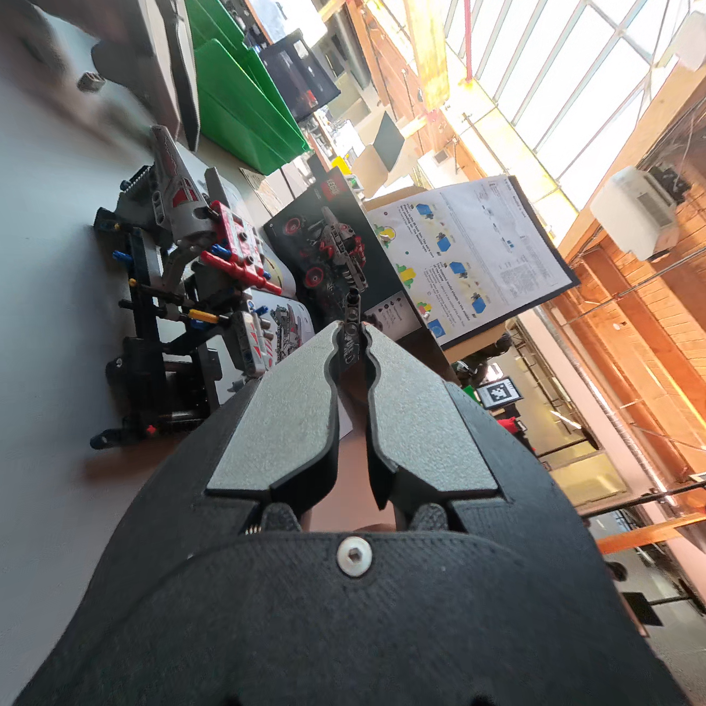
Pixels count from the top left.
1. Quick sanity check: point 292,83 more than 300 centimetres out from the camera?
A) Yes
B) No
B
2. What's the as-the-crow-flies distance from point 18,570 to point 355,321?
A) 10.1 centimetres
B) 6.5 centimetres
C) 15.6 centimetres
C
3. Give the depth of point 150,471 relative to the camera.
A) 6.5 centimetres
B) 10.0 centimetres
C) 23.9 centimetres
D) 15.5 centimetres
D
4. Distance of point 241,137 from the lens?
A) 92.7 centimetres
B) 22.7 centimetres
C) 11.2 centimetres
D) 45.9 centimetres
D
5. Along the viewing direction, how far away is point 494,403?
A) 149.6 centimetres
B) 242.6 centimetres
B
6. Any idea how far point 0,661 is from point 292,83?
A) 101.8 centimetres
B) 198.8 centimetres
B
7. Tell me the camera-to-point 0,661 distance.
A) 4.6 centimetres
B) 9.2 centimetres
B
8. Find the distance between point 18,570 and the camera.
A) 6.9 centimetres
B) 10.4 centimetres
B
